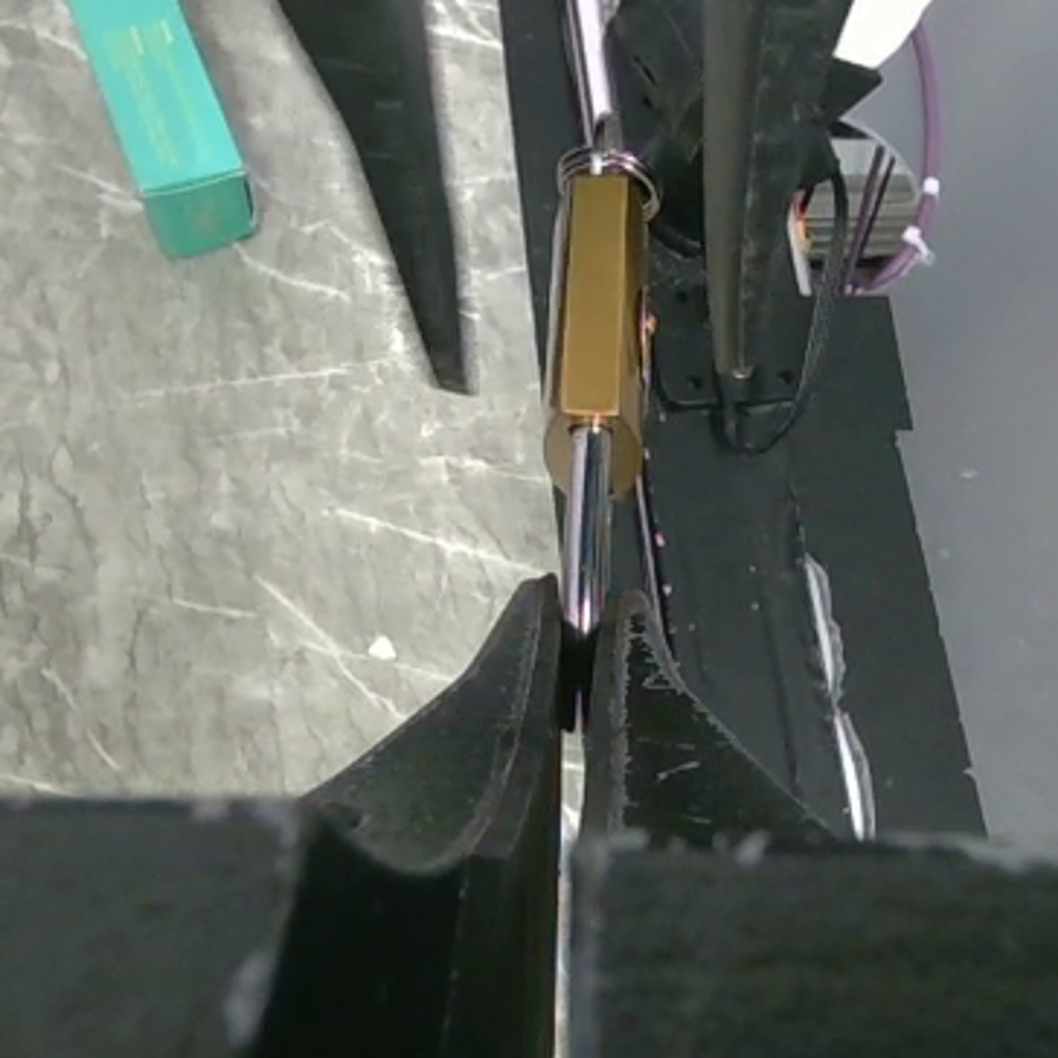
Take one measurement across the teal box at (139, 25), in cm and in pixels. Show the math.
Physical size ~ 4.0 cm
Endpoints: (84, 46), (182, 9)
Apparent size = sqrt((182 - 84)**2 + (46 - 9)**2) = 105 px
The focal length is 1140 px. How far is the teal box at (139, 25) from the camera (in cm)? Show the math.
Depth = focal length * physical size / apparent size = 1140 * 4.0 / 105 = 43.4 cm
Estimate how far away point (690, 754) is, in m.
0.090
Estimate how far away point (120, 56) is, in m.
0.441
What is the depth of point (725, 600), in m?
0.464
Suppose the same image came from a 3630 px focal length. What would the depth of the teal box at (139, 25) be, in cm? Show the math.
Depth = focal length * physical size / apparent size = 3630 * 4.0 / 105 = 138.3 cm
